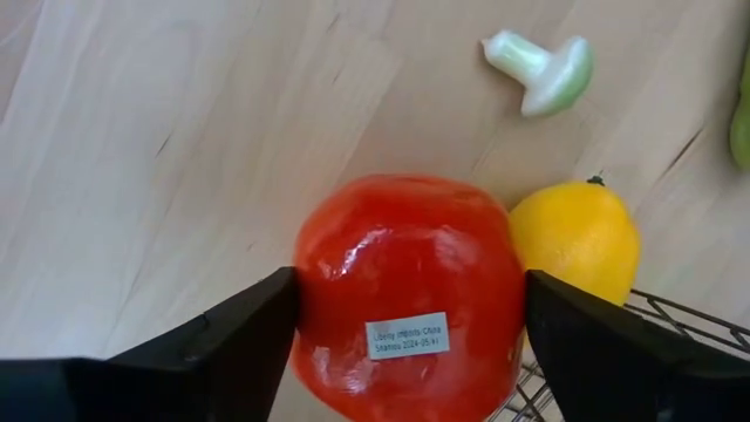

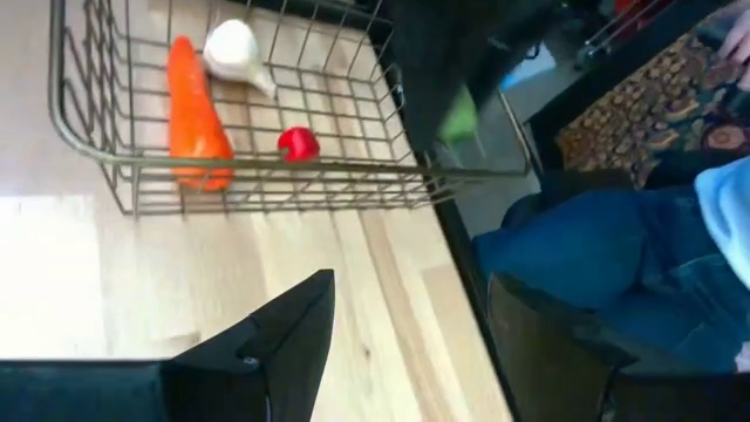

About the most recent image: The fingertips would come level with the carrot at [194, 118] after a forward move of 17.6 cm.
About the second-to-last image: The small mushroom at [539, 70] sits 8.6 cm from the gripper's fingertips.
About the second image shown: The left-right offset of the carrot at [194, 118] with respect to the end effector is 14.1 cm left.
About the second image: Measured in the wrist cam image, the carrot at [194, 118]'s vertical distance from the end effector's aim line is 2.9 cm up.
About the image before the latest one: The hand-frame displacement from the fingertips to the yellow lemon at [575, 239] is 6.0 cm right, 0.1 cm up and 2.7 cm forward.
